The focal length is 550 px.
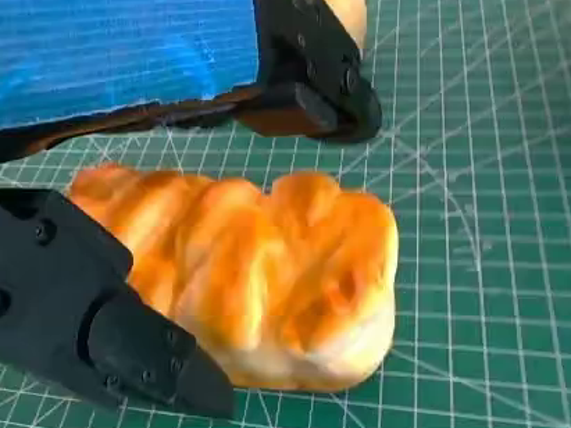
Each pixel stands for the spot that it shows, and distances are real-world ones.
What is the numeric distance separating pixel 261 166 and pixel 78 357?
0.464 ft

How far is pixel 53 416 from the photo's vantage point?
6.77 inches

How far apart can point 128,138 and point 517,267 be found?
0.546 ft

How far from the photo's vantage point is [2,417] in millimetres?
175

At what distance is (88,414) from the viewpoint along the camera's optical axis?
170 millimetres

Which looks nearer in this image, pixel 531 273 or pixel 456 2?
pixel 531 273

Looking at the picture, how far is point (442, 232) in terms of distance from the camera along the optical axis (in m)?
0.19

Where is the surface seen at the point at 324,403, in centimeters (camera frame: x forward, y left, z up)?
(16.1, -1.1, -5.5)

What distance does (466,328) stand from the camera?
0.17 m

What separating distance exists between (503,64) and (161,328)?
0.633ft

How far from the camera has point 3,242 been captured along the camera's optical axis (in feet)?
0.24

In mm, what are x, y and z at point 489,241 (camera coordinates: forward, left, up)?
(183, -67, -9)

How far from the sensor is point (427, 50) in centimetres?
24.4

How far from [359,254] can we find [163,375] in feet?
0.22

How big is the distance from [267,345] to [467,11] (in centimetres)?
19.3

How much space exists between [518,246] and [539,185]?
2.7 centimetres

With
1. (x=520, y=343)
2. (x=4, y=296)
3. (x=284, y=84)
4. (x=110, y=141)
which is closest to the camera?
(x=4, y=296)

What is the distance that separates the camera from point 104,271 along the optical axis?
0.297ft

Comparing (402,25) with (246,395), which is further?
(402,25)

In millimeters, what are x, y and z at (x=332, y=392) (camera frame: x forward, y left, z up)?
(163, -14, -52)

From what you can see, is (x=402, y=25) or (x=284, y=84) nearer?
(x=284, y=84)

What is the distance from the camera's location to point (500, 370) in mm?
159

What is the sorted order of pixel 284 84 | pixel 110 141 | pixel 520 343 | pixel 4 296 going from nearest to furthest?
1. pixel 4 296
2. pixel 284 84
3. pixel 520 343
4. pixel 110 141
